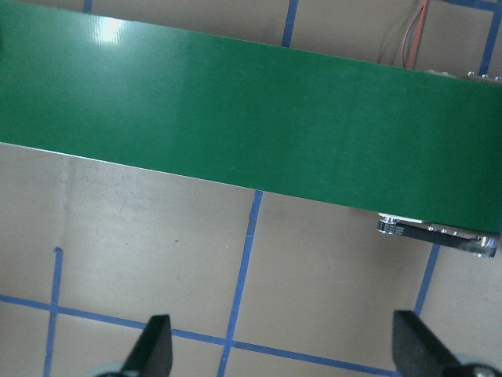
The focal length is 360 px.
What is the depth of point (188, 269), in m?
0.487
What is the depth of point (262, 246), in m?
0.477
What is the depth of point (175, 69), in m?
0.375
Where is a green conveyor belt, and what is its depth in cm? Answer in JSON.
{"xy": [372, 137], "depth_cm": 37.8}
